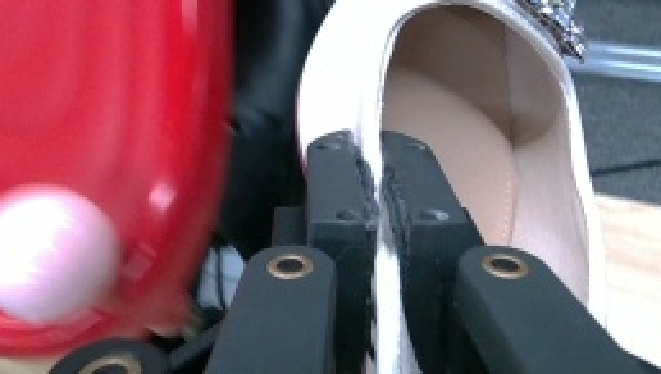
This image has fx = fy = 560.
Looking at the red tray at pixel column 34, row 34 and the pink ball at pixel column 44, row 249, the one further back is the red tray.
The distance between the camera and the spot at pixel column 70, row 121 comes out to 7.0 in.
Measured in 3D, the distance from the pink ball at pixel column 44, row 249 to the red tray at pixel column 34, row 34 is 3.7 in.
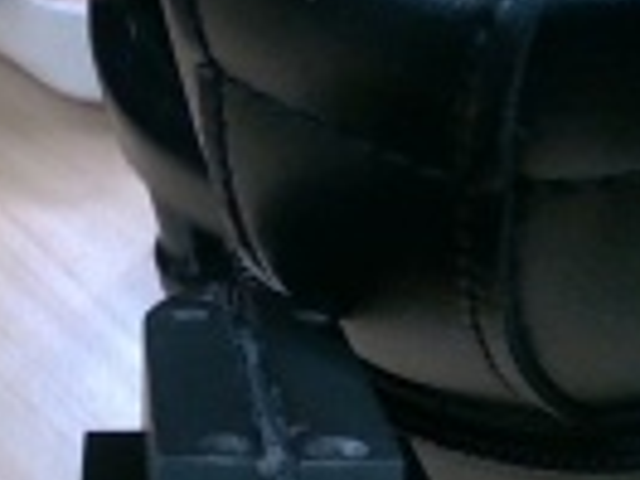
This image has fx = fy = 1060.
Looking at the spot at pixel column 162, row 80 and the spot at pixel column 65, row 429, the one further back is the spot at pixel column 65, row 429.
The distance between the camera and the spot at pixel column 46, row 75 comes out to 12.6 in.
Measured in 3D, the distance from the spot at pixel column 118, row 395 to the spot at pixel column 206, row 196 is 4.4 in.
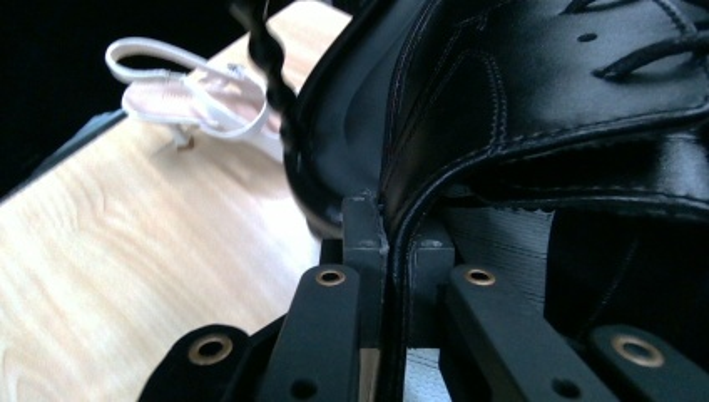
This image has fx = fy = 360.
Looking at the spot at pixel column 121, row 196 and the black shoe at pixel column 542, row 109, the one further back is the spot at pixel column 121, row 196.
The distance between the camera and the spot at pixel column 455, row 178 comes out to 3.1 in.
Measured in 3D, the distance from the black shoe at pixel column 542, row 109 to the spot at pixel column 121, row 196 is 14.8 in.
